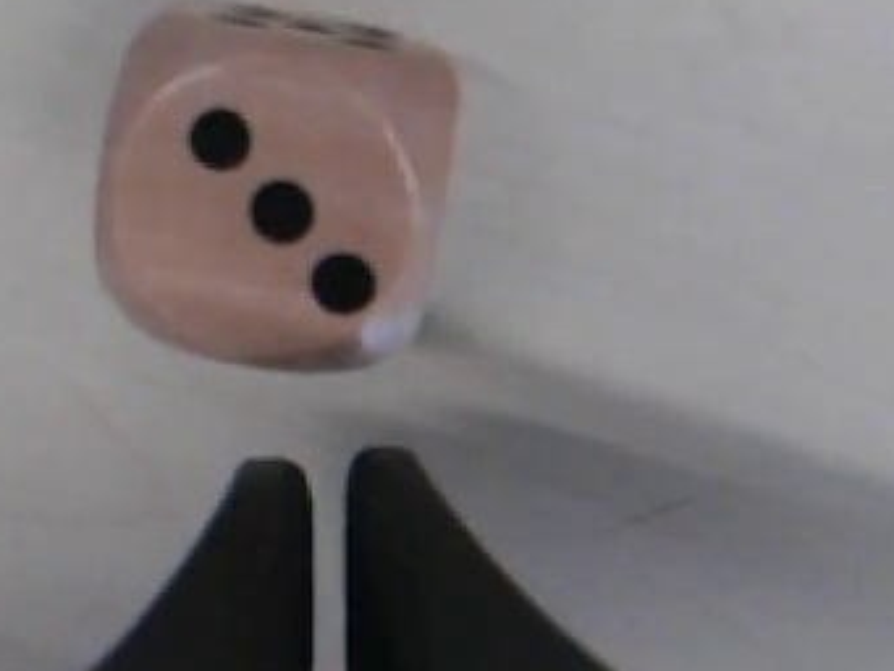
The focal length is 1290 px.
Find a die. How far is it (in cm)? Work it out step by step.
Location: (273, 169)
Opposite edges: (103, 160), (442, 217)
Apparent size = sqrt((442 - 103)^2 + (217 - 160)^2) = 344 px
True size: about 3.0 cm
Distance from the camera = focal length * true size / apparent size = 1290 * 3.0 / 344 = 11.2 cm
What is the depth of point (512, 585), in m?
0.090
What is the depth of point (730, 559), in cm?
14.4
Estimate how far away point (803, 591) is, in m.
0.144
